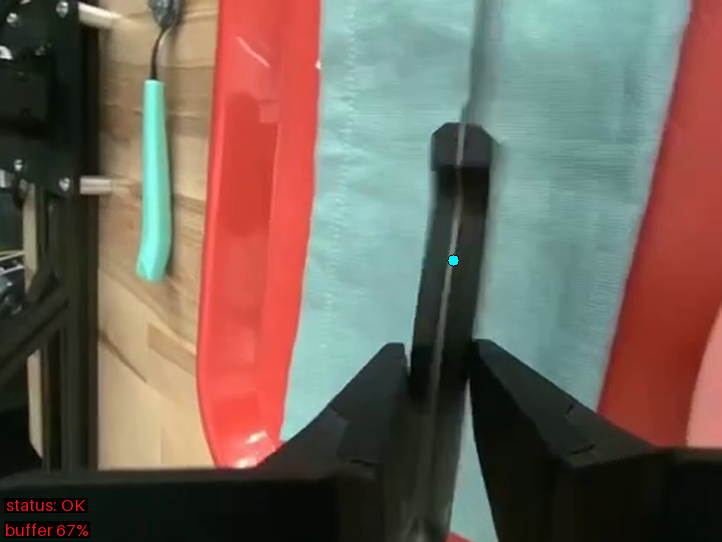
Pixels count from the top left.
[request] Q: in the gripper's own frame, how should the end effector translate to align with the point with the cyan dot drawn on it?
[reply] That's 0.2 centimetres right and 2.5 centimetres up.
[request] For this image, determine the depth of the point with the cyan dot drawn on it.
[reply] It's 9.5 centimetres away.
